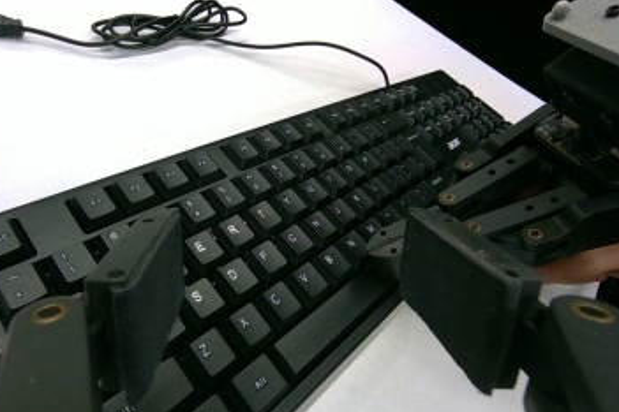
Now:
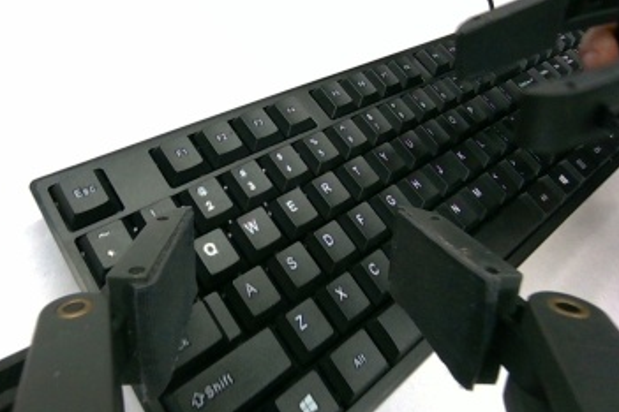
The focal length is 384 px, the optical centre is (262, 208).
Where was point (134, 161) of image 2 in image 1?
[50, 210]
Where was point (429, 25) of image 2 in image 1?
[335, 91]
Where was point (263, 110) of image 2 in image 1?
[176, 163]
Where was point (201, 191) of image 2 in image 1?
[113, 235]
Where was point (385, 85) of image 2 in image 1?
[289, 140]
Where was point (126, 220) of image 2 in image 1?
[37, 265]
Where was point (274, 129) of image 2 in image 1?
[185, 179]
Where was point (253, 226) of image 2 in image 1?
hidden
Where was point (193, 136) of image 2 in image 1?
[108, 187]
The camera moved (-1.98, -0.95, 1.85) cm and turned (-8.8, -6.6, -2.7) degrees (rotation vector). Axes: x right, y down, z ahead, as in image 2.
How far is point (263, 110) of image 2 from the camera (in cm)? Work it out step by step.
Same point in image 1: (176, 163)
Lens distortion: small
Corrected for the turn = (176, 163) rotated by (8.8, 6.6, 2.7) degrees = (223, 100)
Disparity in x = 223 - 263 = -40 px
Pixels from centre = 223 - 262 = -39 px
Depth = (focal length * move right - pixels from centre * move ahead) / disparity = (384 * (-1.98) - (-39) * 1.85) / (-40) = (-760.32 - (-72.15)) / (-40) = -688.17 / (-40) = 17.2 cm
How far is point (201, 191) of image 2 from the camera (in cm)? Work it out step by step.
Same point in image 1: (113, 235)
Lens distortion: small
Corrected for the turn = (113, 235) rotated by (8.8, 6.6, 2.7) degrees = (162, 170)
Disparity in x = 162 - 201 = -39 px
Pixels from centre = 162 - 262 = -100 px
Depth = (focal length * move right - pixels from centre * move ahead) / disparity = (384 * (-1.98) - (-100) * 1.85) / (-39) = (-760.32 - (-185)) / (-39) = -575.32 / (-39) = 14.8 cm
